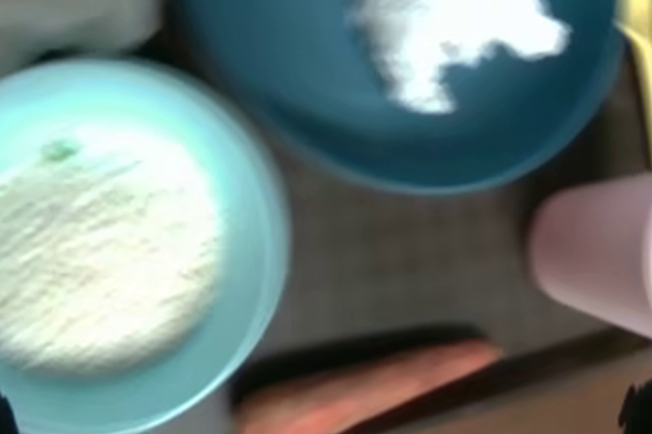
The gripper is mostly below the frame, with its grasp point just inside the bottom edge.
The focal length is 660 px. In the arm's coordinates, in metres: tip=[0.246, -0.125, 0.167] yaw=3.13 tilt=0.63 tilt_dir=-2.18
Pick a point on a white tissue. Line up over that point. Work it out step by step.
White tissue: at (441, 13)
Going straight down, the gripper lands at: (149, 297)
Offset right in the image: about 0.111 m
Offset up in the image: about 0.113 m
Image right, in the arm's axes = (cos(yaw), sin(yaw)) = (cos(3.13), sin(3.13)) = (-1.000, 0.012)
Image up, in the arm's axes = (-sin(yaw), cos(yaw)) = (-0.012, -1.000)
Move = offset right * image right + offset up * image up = 0.111 * (-1.000, 0.012) + 0.113 * (-0.012, -1.000) = (-0.112, -0.112) m
New position = tip + move = (0.246, -0.125) + (-0.112, -0.112) = (0.134, -0.237) m
Distance to move = sqrt((-0.112)^2 + (-0.112)^2) = 0.158 m
Lined up already (within 0.02 m)? 0.158 >= 0.02, so no
